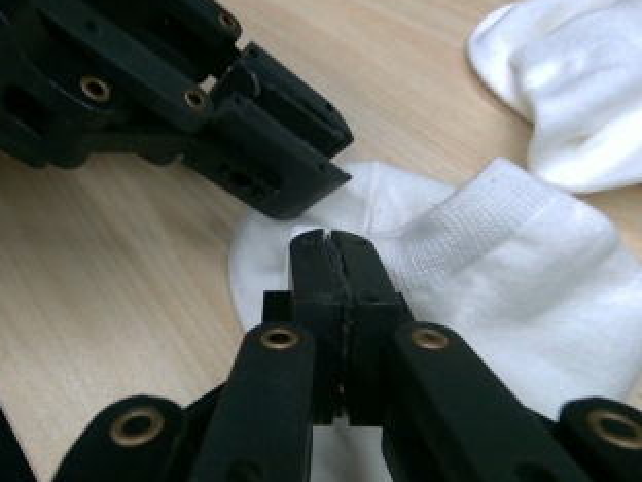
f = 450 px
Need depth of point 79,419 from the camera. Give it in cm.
Roughly 11.3 cm from the viewpoint.
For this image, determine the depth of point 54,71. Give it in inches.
It's roughly 3.1 in from the lens.
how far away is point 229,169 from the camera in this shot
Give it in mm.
Depth: 111 mm.
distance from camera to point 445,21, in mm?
Point 445,21 sits about 181 mm away.
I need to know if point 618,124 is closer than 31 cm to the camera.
yes
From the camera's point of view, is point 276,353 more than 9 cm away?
no
